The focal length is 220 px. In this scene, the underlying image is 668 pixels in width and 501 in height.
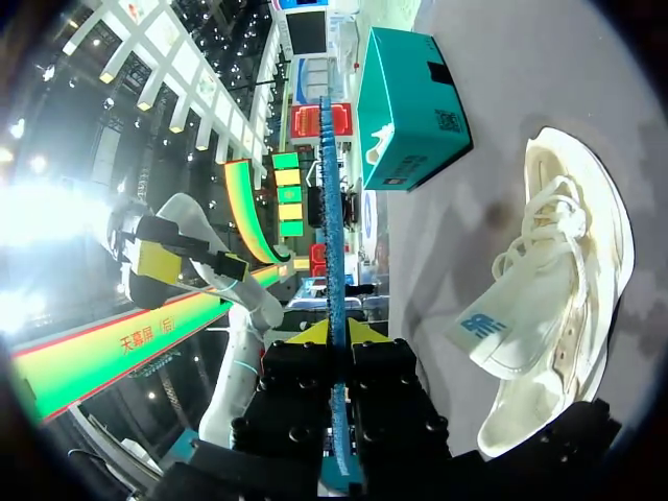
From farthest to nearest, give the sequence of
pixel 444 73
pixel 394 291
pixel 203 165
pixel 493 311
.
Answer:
1. pixel 203 165
2. pixel 394 291
3. pixel 444 73
4. pixel 493 311

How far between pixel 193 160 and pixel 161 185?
157.1cm

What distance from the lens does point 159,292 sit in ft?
13.780

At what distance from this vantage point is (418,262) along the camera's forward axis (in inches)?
23.27

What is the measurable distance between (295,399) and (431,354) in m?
0.523

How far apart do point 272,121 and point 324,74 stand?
2748 mm

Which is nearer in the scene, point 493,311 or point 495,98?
point 493,311

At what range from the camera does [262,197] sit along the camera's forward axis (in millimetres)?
7591

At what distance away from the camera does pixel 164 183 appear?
13.991 ft

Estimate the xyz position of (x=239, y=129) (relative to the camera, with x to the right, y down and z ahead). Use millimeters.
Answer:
(-3652, -4051, 6858)

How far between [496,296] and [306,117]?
8073mm

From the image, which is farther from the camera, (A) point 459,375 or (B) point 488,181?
(A) point 459,375

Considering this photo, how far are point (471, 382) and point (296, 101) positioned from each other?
330.30 inches

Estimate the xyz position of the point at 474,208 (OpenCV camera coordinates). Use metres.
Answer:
(0.225, -0.052, 0.315)

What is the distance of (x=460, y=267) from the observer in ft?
1.202

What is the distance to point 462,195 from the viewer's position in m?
0.348

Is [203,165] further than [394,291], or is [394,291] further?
[203,165]

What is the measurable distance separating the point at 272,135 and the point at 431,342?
8868mm

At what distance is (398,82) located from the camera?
289 millimetres

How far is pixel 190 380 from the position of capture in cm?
454.3

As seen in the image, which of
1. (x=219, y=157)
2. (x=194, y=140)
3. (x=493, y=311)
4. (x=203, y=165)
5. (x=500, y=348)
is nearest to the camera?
(x=500, y=348)

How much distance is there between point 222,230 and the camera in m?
6.928

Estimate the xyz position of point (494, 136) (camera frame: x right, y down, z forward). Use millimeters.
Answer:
(223, -149, 234)
